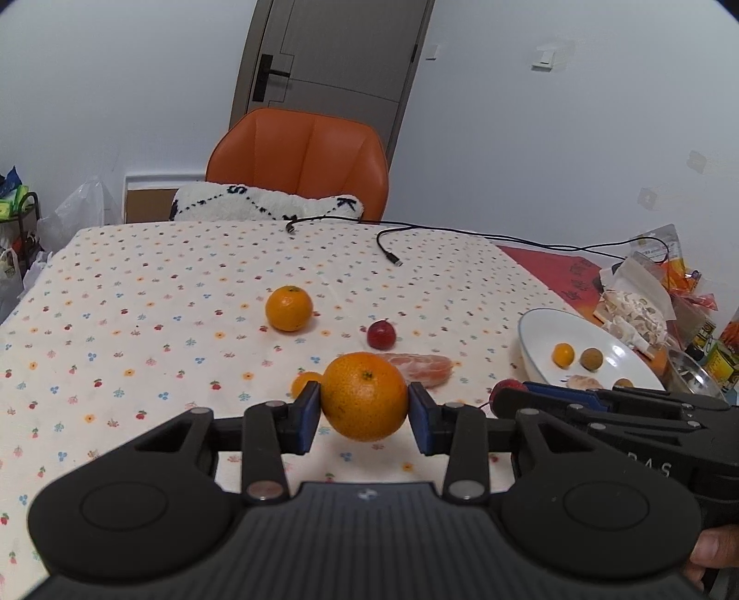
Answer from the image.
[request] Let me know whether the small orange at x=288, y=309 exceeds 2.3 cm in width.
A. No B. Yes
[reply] B.
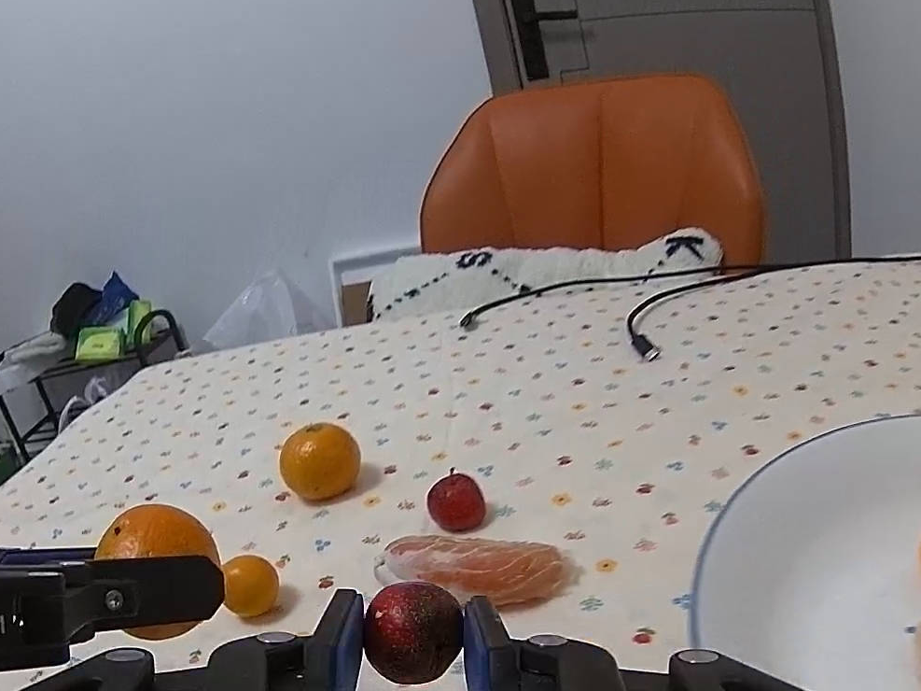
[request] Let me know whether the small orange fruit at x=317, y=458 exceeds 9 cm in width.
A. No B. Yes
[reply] A.
